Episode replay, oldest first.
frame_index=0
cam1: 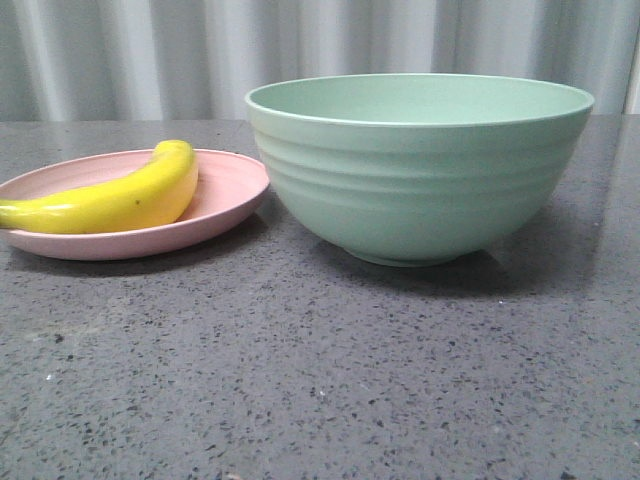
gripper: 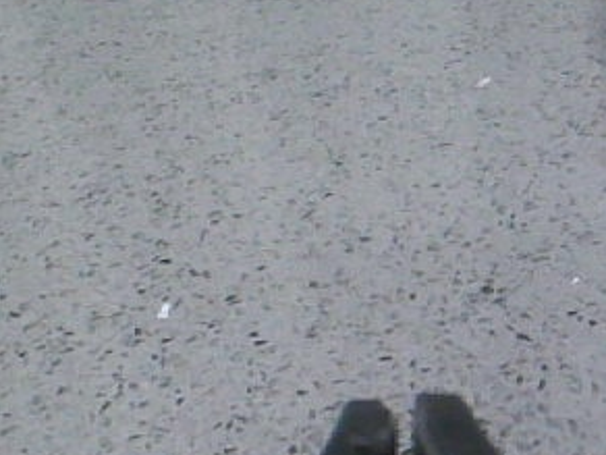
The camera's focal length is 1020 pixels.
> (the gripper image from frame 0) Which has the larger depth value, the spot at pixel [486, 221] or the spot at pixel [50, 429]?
The spot at pixel [486, 221]
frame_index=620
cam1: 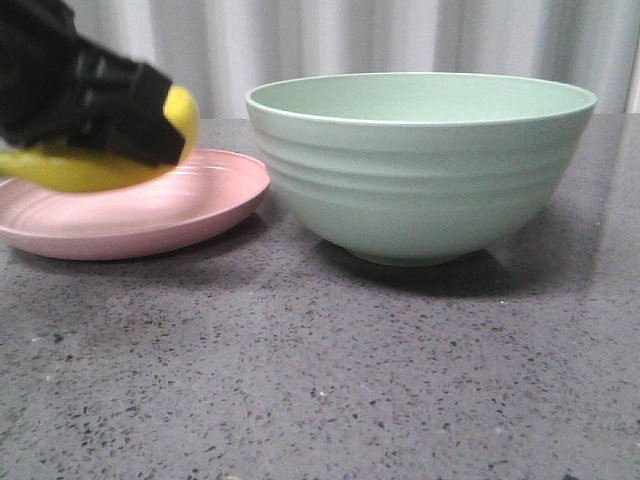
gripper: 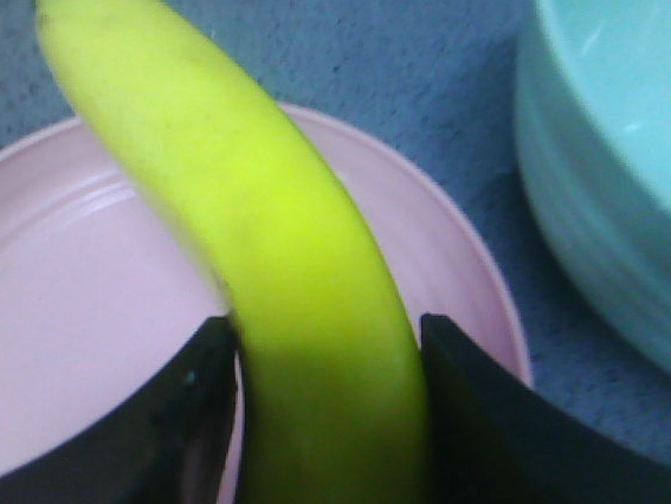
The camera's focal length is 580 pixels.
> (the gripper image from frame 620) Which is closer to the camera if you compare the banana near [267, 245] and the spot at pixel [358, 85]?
The banana near [267, 245]
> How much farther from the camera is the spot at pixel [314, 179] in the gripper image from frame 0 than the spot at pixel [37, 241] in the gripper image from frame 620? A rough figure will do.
61 millimeters
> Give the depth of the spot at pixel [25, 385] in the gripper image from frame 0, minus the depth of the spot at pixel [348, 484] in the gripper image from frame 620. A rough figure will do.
120 millimeters
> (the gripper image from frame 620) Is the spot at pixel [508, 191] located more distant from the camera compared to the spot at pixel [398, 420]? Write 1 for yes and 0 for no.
1
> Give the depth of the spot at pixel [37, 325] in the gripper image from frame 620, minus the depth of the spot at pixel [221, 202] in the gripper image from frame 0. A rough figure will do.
-70 millimeters
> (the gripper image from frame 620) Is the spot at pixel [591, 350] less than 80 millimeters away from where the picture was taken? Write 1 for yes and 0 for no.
0
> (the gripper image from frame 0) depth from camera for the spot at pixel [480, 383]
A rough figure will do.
189 millimeters
